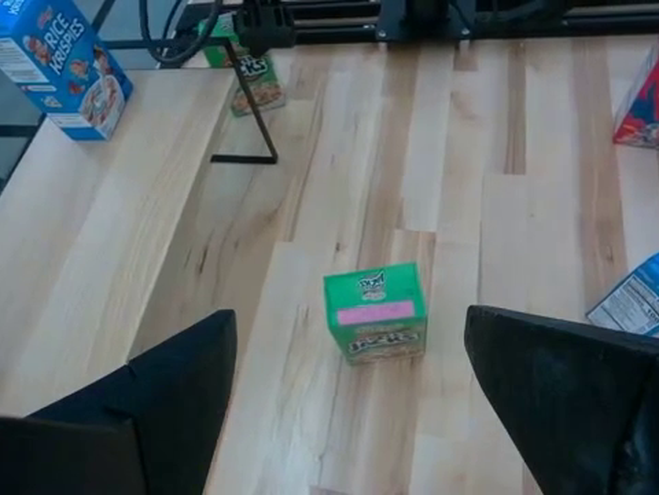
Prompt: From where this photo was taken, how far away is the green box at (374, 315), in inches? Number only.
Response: 12.7

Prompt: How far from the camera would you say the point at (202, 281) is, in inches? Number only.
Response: 19.7

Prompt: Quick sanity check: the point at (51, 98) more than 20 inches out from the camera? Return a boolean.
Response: false

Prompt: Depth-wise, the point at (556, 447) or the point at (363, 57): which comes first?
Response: point at (556, 447)

